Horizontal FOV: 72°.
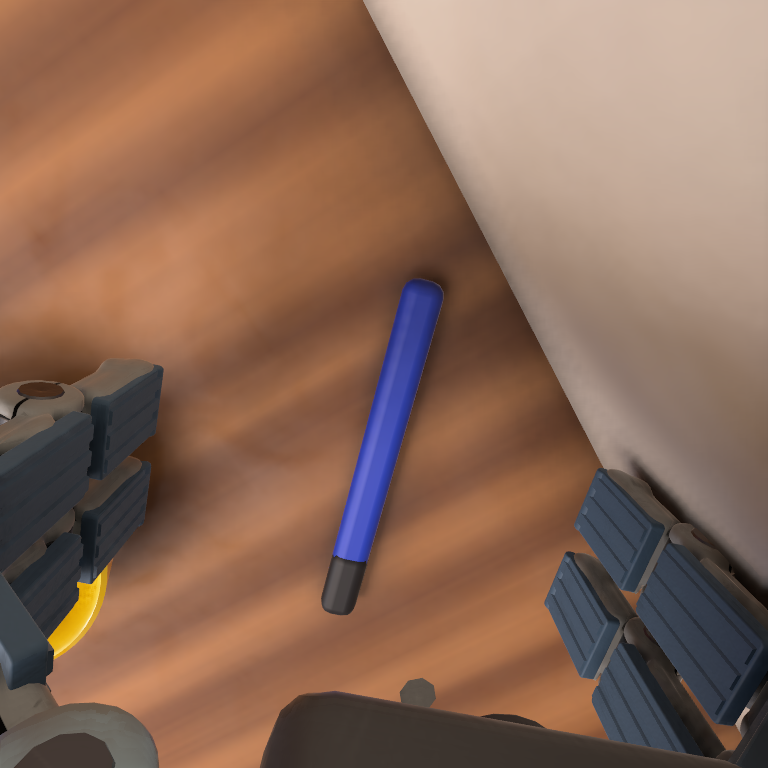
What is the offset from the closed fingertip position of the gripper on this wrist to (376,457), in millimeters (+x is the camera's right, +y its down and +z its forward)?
(1, -5, 38)

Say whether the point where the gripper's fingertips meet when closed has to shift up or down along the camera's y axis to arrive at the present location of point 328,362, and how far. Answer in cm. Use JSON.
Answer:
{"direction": "up", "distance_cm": 3.8}

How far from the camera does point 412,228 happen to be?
6.70 inches

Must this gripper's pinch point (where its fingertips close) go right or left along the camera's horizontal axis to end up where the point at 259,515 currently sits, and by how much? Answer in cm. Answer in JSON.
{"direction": "left", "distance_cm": 4.4}

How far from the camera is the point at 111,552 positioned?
0.418 feet

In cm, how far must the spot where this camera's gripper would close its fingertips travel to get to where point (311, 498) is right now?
6.0

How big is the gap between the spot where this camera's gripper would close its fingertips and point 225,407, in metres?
0.07

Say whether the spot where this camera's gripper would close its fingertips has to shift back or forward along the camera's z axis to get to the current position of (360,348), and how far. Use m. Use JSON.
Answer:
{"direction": "forward", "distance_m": 0.036}

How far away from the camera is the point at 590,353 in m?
0.12

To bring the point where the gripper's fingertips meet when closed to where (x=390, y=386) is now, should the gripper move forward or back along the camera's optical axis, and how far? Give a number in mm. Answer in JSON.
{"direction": "forward", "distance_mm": 30}

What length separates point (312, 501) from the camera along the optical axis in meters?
0.20

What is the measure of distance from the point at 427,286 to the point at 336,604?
12.6 centimetres

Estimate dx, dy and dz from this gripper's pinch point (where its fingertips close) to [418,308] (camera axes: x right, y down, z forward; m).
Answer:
(0.015, -0.055, 0.022)

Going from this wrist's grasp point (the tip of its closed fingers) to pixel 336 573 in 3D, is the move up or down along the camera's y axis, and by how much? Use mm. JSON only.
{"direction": "down", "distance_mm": 41}

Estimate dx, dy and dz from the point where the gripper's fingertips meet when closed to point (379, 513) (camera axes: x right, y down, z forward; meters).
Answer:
(0.002, 0.017, 0.047)

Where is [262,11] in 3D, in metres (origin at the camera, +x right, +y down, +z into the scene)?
(-0.035, -0.107, 0.151)

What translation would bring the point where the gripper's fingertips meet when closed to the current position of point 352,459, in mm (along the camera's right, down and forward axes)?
(-8, -3, 49)

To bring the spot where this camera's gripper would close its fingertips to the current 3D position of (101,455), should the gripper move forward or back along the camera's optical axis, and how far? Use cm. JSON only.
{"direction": "back", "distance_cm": 3.5}
